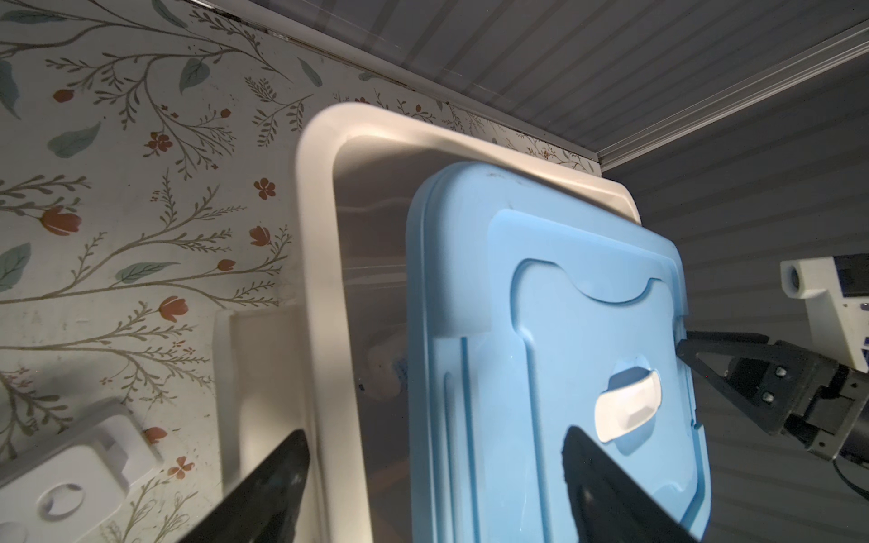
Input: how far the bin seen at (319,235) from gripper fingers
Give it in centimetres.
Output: 7.3cm
